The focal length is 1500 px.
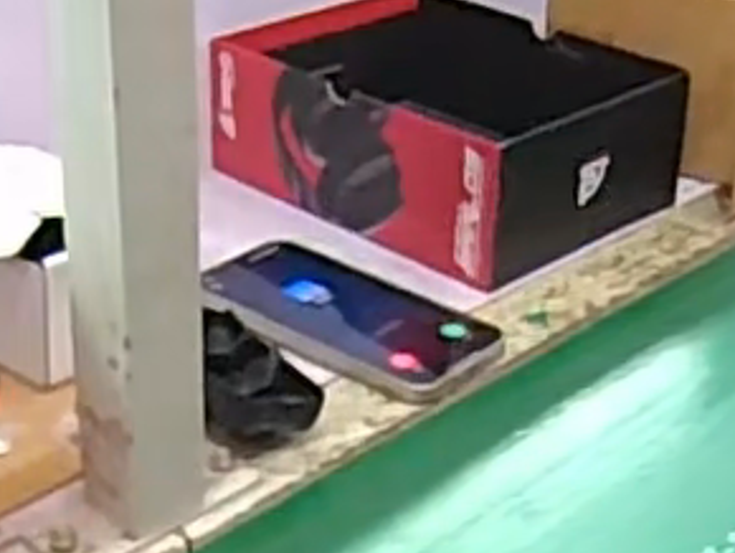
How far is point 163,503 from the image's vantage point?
630 mm

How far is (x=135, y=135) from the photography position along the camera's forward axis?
54.0 centimetres

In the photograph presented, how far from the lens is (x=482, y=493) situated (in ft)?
2.207

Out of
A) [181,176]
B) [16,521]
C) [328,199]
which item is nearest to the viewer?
[181,176]

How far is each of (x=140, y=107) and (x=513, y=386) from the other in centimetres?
28.9

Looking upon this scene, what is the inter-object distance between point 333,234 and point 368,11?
0.228 meters

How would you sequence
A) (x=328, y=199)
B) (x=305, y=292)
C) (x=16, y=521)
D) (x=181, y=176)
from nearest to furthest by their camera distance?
(x=181, y=176)
(x=16, y=521)
(x=305, y=292)
(x=328, y=199)

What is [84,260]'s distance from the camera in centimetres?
57.7

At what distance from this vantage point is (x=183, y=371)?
60.3cm

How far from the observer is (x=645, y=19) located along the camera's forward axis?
0.958 m

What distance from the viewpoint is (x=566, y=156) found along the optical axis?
85.3cm

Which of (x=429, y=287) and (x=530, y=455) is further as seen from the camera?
(x=429, y=287)

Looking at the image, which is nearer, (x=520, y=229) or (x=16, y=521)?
(x=16, y=521)

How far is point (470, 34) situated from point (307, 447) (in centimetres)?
42.2

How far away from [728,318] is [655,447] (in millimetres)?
145

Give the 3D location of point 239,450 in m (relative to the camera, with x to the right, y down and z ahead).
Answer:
(-0.058, 0.079, 0.685)

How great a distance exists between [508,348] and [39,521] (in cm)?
25.7

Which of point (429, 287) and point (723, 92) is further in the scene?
point (723, 92)

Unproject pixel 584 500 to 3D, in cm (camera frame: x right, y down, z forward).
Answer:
(9.6, 10.0, 66.2)

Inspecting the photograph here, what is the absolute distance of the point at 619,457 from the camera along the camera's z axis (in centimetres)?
69.5

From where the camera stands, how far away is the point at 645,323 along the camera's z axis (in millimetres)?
818

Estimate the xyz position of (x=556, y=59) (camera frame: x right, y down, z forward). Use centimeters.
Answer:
(12.7, -14.5, 99.7)

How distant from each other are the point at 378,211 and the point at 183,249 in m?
0.309
